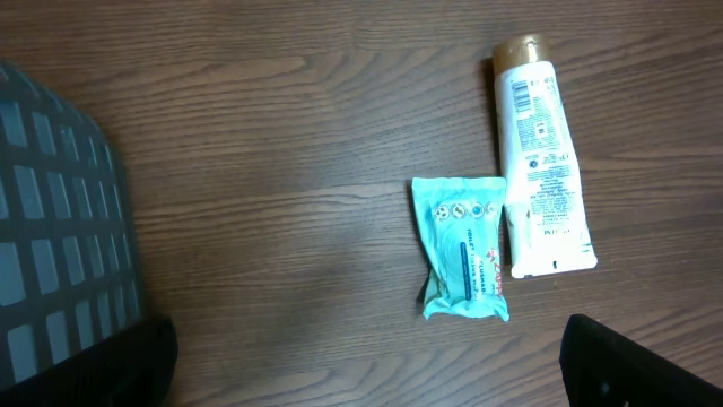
Is the teal packet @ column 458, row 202 located on the left relative to the gripper in this image? Yes or no? Answer: No
